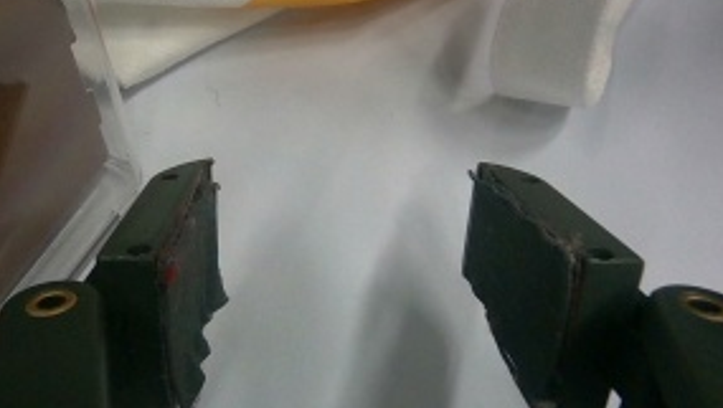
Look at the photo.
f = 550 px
how far away is point (305,145) from the camera in this shot
Answer: That's 5.6 inches.
Compare point (270,130) with point (397,51): which one is closer to the camera?
Answer: Point (270,130) is the nearer one.
ok so point (229,178) and point (257,67), which one is further away from the camera in this shot
Answer: That would be point (257,67).
At what distance from the camera does point (389,150) appear?
Answer: About 5.7 inches from the camera.
